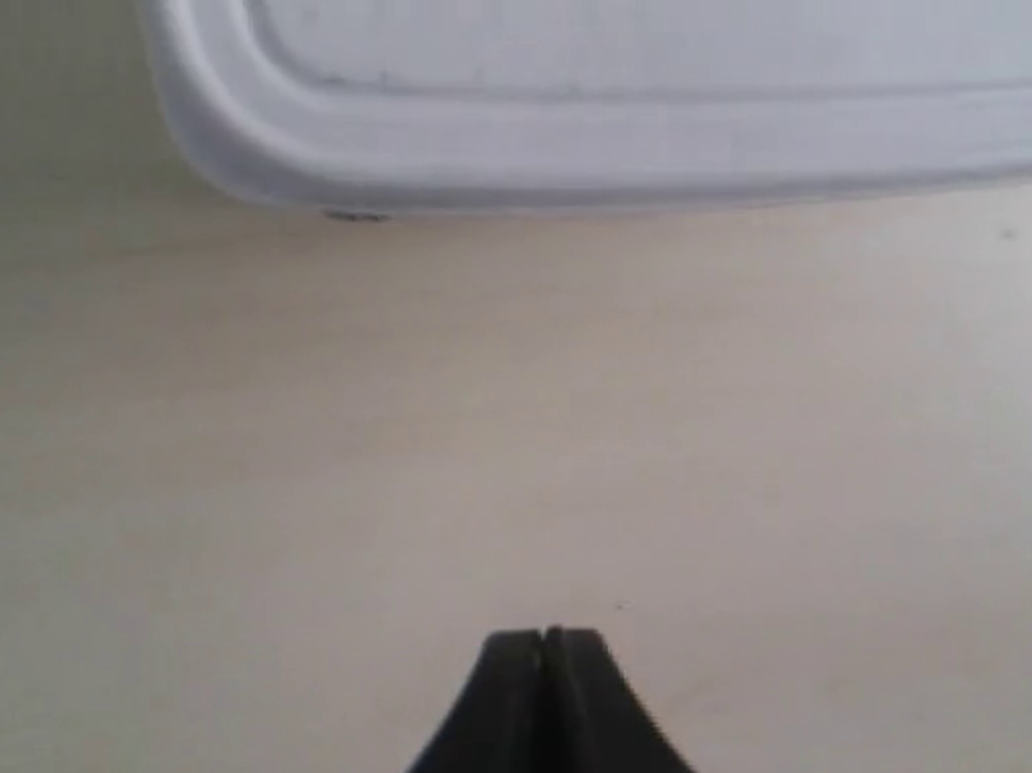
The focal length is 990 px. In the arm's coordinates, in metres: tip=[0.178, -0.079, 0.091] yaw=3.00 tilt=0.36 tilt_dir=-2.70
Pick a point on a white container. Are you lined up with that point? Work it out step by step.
White container: pixel (346, 105)
Where the gripper would land: (401, 512)
Error right in the image ~ -0.017 m
Error up in the image ~ 0.074 m
Image right, in the arm's axes = (cos(yaw), sin(yaw)) = (cos(3.00), sin(3.00)) = (-0.990, 0.141)
Image up, in the arm's axes = (-sin(yaw), cos(yaw)) = (-0.141, -0.990)
Move = error right * image right + error up * image up = -0.017 * (-0.990, 0.141) + 0.074 * (-0.141, -0.990) = (0.006, -0.076) m
Target = tip + move = (0.178, -0.079) + (0.006, -0.076) = (0.184, -0.155) m
Length of the move = sqrt(0.006**2 + (-0.076)**2) = 0.076 m
Lined up (within 0.02 m)? 0.076 >= 0.02, so no
